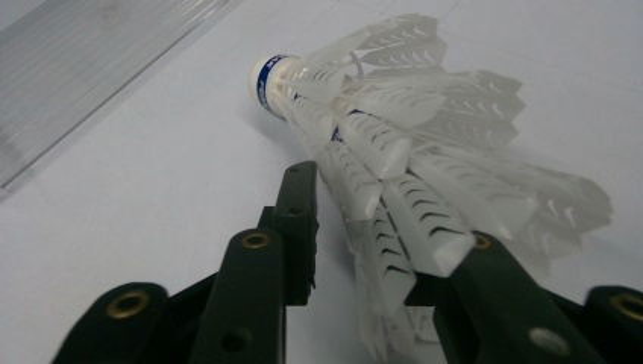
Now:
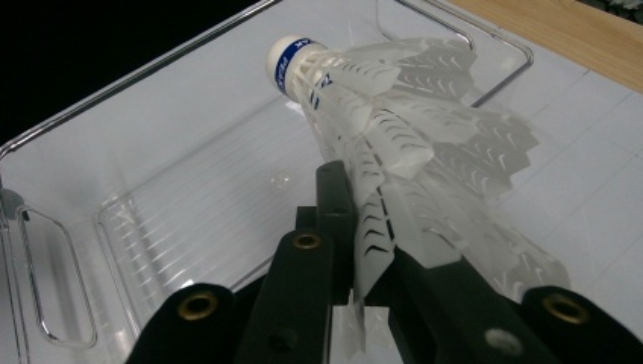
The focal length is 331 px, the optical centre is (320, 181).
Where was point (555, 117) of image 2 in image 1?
out of view
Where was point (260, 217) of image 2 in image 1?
[92, 48]
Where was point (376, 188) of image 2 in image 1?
moved
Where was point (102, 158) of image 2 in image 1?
out of view
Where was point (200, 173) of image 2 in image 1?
[35, 36]
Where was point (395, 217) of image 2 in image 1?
moved
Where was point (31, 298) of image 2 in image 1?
out of view
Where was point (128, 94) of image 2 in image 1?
out of view
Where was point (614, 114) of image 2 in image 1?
out of view
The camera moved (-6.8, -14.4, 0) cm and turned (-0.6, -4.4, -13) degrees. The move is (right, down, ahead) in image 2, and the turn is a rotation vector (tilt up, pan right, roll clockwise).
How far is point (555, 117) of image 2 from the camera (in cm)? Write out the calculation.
In image 1: out of view, so can't triangulate
Depth by eye ≈ 23.2 cm
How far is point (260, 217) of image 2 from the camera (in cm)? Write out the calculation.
In image 1: (92, 48)
Lens distortion: small
Without the rotation = (92, 48) rotated by (0.6, 4.4, 13) degrees = (160, 7)
Shift in y = 7 - 217 = -210 px
Pixels from centre = 7 - 181 = -174 px
Depth = (focal length · move down - pixels from centre · move ahead) / shift = (331 · (-14.4) - (-174) · 0) / (-210) = (-4766.4 - 0) / (-210) = -4766.4 / (-210) = 22.7 cm
